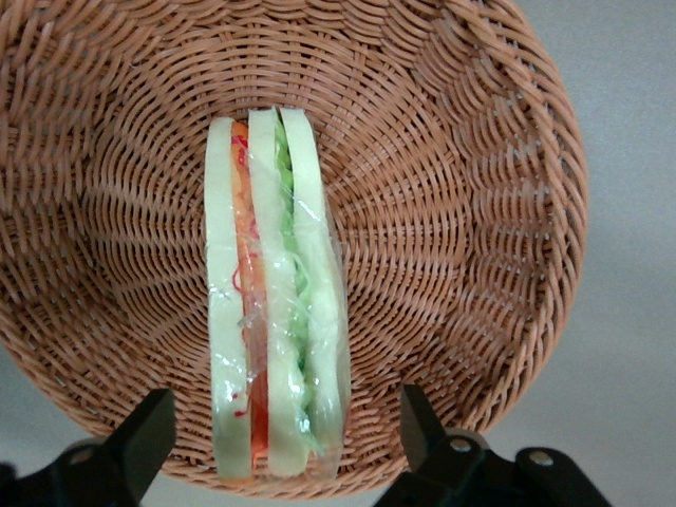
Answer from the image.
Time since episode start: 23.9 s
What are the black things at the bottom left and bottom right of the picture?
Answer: They are the two fingers of your gripper.
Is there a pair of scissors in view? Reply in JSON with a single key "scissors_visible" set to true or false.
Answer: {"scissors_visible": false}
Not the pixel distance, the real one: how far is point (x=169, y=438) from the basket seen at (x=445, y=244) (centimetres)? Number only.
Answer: 15.8
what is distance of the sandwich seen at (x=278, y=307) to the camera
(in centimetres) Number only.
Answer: 14.8
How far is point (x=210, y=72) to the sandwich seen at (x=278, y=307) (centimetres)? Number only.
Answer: 13.1
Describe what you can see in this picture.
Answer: A clear-wrapped sandwich with pale bread and orange and green fillings lies in a round brown wicker basket on a grey surface, with two black gripper fingers at the bottom edge.
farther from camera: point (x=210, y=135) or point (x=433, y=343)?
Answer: point (x=433, y=343)
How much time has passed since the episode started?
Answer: 23.9 seconds
